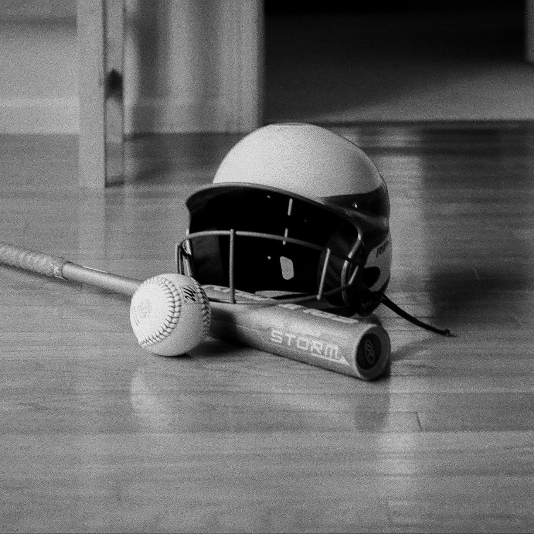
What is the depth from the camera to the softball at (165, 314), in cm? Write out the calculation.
Edges: (170, 273), (170, 356)
True size across the line of sight ≈ 9.5 cm
Size in pixels = 356 - 273 = 83 px
Focal length ≈ 2410 px
Depth = focal length · true size / size in pixels = 2410 · 9.5 / 83 = 275.8 cm
